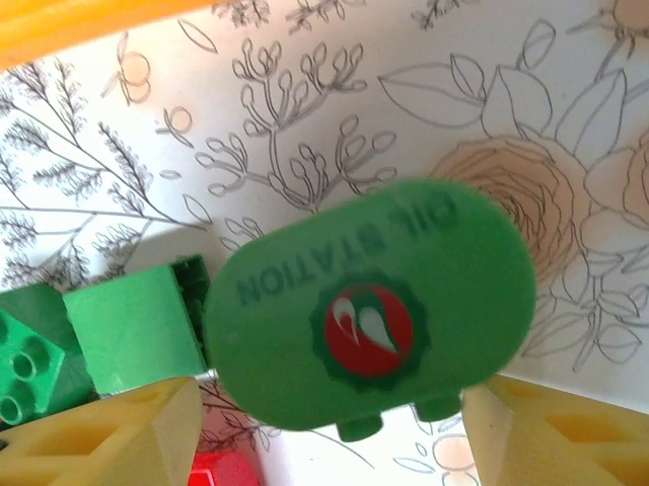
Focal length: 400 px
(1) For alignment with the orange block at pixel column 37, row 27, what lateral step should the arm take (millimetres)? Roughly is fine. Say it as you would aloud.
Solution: Sixty-two millimetres left
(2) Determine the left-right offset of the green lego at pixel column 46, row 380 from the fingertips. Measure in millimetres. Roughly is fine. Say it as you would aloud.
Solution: Eighty-three millimetres left
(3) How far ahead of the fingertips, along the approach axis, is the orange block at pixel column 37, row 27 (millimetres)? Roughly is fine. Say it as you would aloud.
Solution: Twenty-five millimetres
